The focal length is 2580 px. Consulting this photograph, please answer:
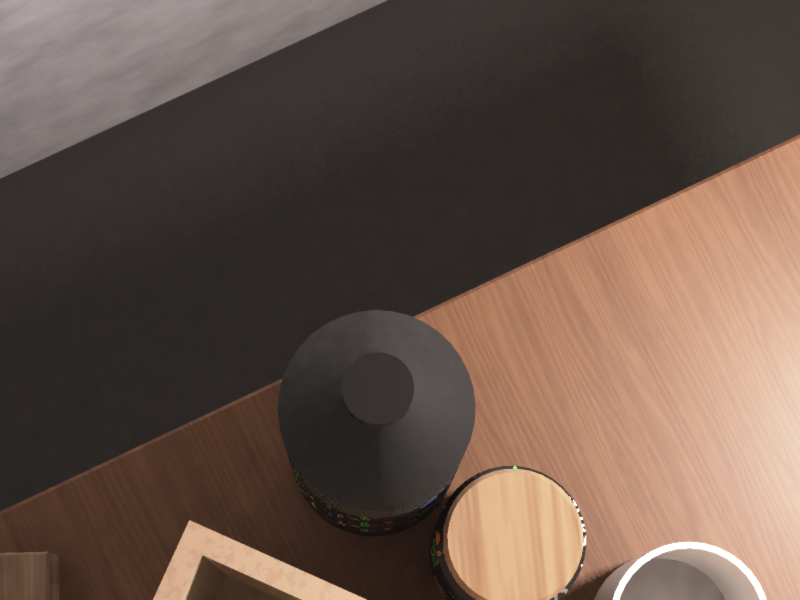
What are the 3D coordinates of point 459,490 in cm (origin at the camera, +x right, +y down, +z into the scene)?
(2.9, 9.2, 124.4)

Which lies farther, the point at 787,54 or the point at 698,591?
the point at 787,54

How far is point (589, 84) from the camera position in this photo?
204.0 centimetres

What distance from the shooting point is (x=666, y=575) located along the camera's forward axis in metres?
1.37

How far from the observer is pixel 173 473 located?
54.13 inches

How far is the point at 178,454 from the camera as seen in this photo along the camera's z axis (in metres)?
1.38

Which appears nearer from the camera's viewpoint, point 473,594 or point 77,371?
point 473,594

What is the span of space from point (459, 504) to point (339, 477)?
0.369ft

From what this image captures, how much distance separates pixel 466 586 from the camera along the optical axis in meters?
1.22

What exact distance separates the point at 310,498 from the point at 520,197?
778 millimetres

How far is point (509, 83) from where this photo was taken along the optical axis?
2039 millimetres

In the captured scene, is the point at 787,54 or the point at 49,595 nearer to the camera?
the point at 49,595

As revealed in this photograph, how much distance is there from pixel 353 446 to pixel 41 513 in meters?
0.32

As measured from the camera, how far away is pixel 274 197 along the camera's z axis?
6.635 feet

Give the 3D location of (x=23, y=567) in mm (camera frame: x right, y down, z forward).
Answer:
(-192, 136, 1318)

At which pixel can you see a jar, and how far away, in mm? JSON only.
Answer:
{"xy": [508, 538], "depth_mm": 1223}

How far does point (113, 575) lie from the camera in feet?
4.48

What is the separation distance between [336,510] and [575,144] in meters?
0.85
